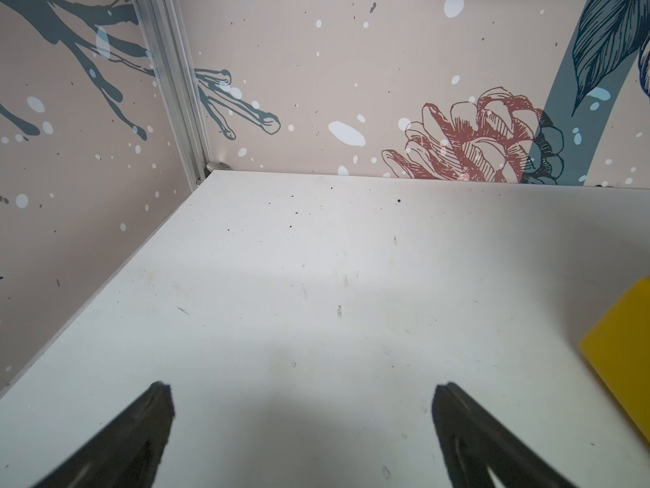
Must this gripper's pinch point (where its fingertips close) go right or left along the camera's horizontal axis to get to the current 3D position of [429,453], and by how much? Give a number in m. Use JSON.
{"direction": "right", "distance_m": 0.069}

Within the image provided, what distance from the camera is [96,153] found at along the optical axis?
30.7 cm

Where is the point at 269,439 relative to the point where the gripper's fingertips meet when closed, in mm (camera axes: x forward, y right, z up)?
(76, -28, -67)

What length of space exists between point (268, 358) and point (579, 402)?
212 millimetres

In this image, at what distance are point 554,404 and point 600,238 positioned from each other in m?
0.229

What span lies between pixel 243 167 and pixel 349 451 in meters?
0.452

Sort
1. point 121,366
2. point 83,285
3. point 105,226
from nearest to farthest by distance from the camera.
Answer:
point 121,366 < point 83,285 < point 105,226

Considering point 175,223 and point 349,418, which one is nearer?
point 349,418

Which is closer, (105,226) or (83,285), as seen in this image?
(83,285)

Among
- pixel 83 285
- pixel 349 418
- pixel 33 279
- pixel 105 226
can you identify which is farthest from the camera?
pixel 105 226

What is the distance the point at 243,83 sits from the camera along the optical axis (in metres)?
0.428

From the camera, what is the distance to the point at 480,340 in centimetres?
22.7

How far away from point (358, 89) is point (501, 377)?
0.383 meters

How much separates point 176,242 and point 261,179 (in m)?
0.170

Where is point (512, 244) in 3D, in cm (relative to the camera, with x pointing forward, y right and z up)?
(31.8, 20.5, 0.0)

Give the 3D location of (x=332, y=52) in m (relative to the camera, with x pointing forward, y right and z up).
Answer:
(0.396, 0.009, 0.262)

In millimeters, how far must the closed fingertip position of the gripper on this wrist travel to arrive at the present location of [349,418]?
107

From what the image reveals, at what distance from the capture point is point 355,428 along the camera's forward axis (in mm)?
179

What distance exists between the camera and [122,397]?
0.614 feet

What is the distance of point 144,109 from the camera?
1.220ft

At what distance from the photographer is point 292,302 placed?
0.252 m

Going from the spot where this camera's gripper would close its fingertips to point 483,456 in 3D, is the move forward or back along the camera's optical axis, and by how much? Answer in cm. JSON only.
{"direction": "back", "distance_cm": 2.0}

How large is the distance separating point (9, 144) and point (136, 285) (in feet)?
0.536

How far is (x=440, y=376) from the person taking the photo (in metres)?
0.206

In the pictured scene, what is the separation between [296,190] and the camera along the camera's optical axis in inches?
16.04

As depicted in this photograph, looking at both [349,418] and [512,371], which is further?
[512,371]

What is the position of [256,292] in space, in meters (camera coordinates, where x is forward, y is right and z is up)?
(0.260, -0.067, -0.044)
